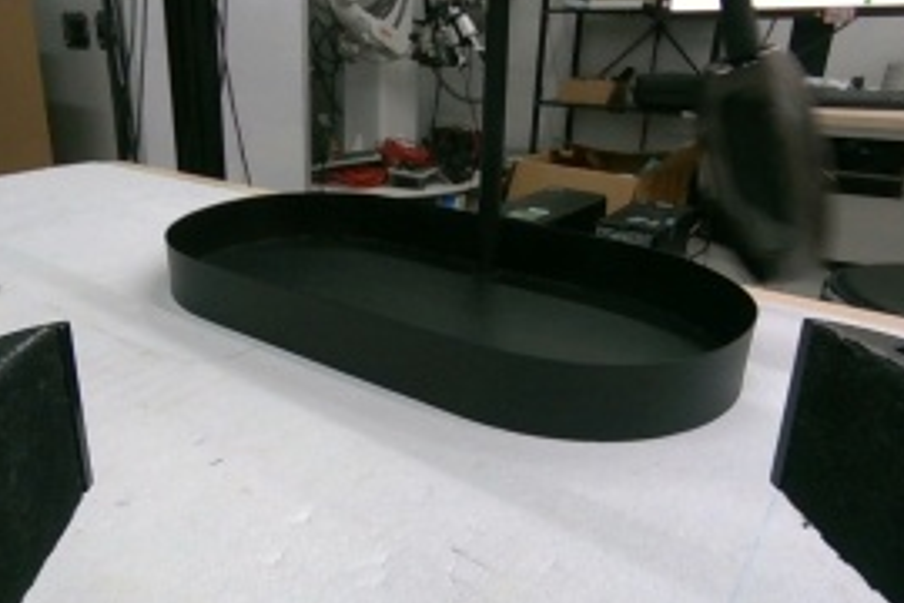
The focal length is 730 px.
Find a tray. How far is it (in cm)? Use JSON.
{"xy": [446, 363], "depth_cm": 26.3}
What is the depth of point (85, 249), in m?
0.460
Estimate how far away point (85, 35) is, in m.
2.300
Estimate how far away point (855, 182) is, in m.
2.121
